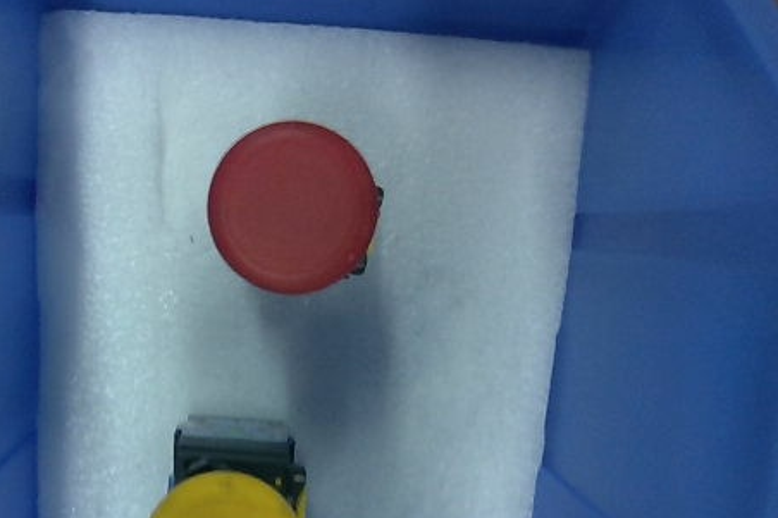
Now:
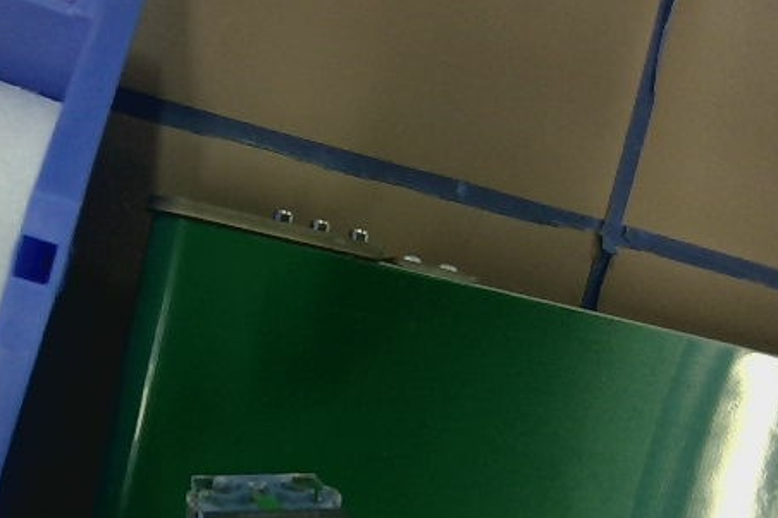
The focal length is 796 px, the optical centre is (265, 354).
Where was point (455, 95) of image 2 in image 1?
out of view
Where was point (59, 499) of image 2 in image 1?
hidden
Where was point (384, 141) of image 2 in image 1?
out of view
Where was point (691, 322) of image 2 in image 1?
out of view
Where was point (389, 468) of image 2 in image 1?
out of view
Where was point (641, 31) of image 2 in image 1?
out of view
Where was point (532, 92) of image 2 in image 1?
out of view
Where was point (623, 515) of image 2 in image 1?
out of view
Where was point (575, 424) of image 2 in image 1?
out of view
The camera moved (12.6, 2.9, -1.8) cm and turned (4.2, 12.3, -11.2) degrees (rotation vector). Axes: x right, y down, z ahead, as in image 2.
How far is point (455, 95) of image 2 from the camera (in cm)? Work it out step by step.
In image 1: out of view, so can't triangulate
Estimated depth ~ 33.5 cm
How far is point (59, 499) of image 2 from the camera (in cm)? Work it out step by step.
In image 1: hidden, so can't triangulate
Estimated depth ~ 31.8 cm
